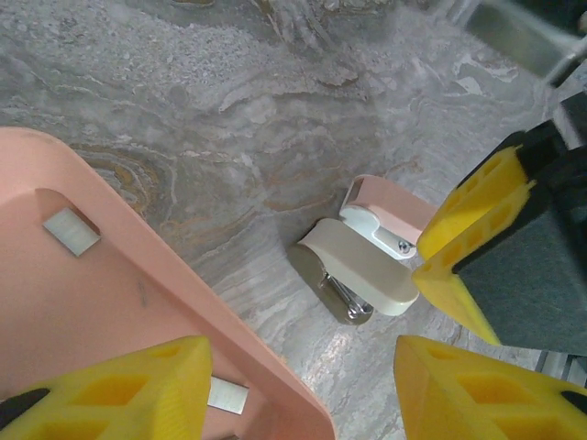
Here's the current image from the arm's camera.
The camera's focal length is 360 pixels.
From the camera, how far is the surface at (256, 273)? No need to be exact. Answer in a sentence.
The surface at (256, 273) sits 8 in from the camera.
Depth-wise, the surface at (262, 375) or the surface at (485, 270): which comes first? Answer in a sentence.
The surface at (262, 375) and the surface at (485, 270) differ in depth, and the closer of them is the surface at (485, 270).
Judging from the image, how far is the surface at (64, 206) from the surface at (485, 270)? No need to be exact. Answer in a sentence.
In the real scene, the surface at (64, 206) and the surface at (485, 270) are separated by 7 in, point to point.
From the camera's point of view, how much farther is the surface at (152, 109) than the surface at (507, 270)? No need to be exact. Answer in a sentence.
Measured from the camera, the surface at (152, 109) sits behind the surface at (507, 270) by 3 in.
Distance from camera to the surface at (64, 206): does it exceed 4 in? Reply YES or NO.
YES
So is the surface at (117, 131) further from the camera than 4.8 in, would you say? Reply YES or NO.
YES
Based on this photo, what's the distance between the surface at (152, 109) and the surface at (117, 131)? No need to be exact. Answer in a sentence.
Taking depth into account, the surface at (152, 109) and the surface at (117, 131) are 1 in apart.
